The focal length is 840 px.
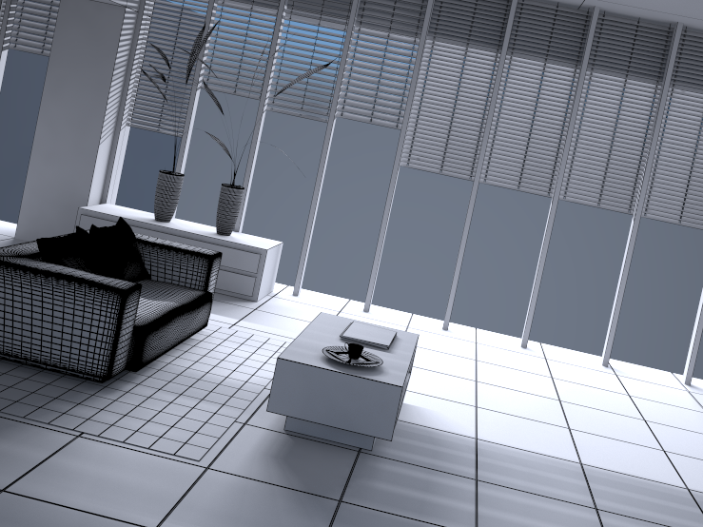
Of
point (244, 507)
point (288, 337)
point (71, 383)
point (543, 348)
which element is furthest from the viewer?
point (543, 348)

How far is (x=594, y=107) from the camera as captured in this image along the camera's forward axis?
720cm

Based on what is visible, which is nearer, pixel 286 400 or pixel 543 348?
pixel 286 400

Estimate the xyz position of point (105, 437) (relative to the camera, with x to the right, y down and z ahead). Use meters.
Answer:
(-1.11, 0.77, 3.97)

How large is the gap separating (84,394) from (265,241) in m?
3.25

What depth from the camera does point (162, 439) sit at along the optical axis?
13.3 ft

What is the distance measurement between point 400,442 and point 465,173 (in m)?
3.41

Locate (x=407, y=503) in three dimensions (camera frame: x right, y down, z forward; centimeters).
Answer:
(26, 107, 390)

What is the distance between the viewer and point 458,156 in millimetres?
7446

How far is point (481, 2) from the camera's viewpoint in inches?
284

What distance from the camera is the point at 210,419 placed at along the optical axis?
4.42m

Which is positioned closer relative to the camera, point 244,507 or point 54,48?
point 244,507

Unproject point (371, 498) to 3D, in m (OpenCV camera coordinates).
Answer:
(0.09, 1.04, 3.87)

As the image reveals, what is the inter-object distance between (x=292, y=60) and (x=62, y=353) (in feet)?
12.9

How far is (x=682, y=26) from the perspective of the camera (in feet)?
22.6

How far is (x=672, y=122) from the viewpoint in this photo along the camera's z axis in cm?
712

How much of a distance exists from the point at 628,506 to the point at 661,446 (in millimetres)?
1226

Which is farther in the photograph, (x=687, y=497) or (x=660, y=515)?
(x=687, y=497)

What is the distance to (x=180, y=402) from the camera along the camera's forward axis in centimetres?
456

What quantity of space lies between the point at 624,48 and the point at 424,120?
6.14ft

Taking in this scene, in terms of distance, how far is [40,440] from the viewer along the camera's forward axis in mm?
3816

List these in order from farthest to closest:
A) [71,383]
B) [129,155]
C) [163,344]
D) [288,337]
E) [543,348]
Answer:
[129,155] → [543,348] → [288,337] → [163,344] → [71,383]

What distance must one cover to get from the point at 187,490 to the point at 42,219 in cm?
474
